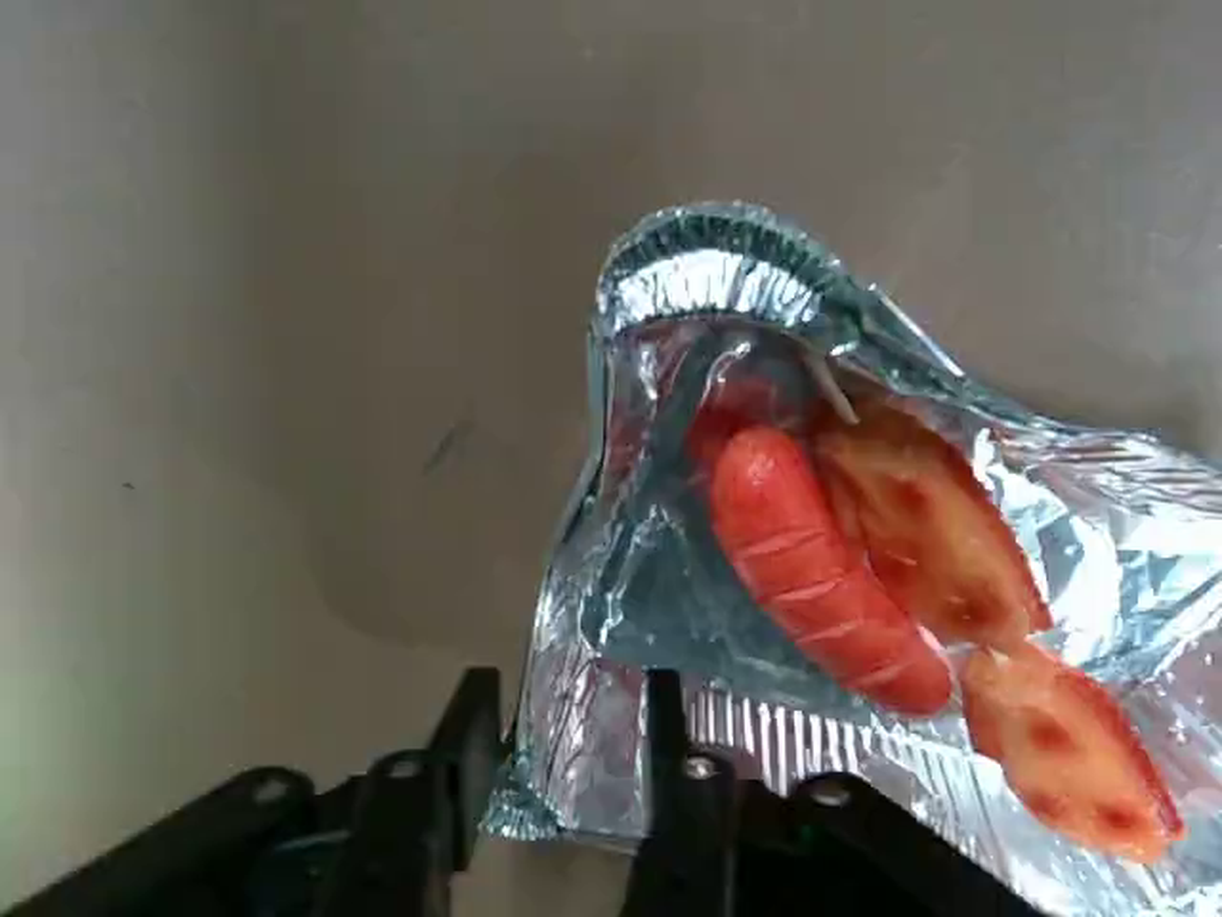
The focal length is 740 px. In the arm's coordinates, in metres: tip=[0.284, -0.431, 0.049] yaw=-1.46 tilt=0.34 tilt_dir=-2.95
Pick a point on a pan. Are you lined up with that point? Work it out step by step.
Pan: pixel (659, 554)
Spot straight below the gripper: (577, 649)
Error right in the image ≈ 0.021 m
Error up in the image ≈ 0.015 m
Image right, in the arm's axes = (cos(yaw), sin(yaw)) = (cos(-1.46), sin(-1.46)) = (0.111, -0.994)
Image up, in the arm's axes = (-sin(yaw), cos(yaw)) = (0.994, 0.111)
Move = error right * image right + error up * image up = 0.021 * (0.111, -0.994) + 0.015 * (0.994, 0.111) = (0.017, -0.019) m
Target = tip + move = (0.284, -0.431) + (0.017, -0.019) = (0.301, -0.450) m
Length of the move = sqrt(0.017^2 + (-0.019)^2) = 0.025 m
Lined up (within 0.02 m)? 0.025 >= 0.02, so no
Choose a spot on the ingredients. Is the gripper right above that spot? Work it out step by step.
Ingredients: pixel (860, 572)
Spot straight below the gripper: (577, 649)
Error right in the image ≈ 0.070 m
Error up in the image ≈ 0.011 m
Image right, in the arm's axes = (cos(yaw), sin(yaw)) = (cos(-1.46), sin(-1.46)) = (0.111, -0.994)
Image up, in the arm's axes = (-sin(yaw), cos(yaw)) = (0.994, 0.111)
Move = error right * image right + error up * image up = 0.070 * (0.111, -0.994) + 0.011 * (0.994, 0.111) = (0.019, -0.068) m
Target = tip + move = (0.284, -0.431) + (0.019, -0.068) = (0.303, -0.499) m
Length of the move = sqrt(0.019^2 + (-0.068)^2) = 0.071 m
Lined up (within 0.02 m)? 0.071 >= 0.02, so no
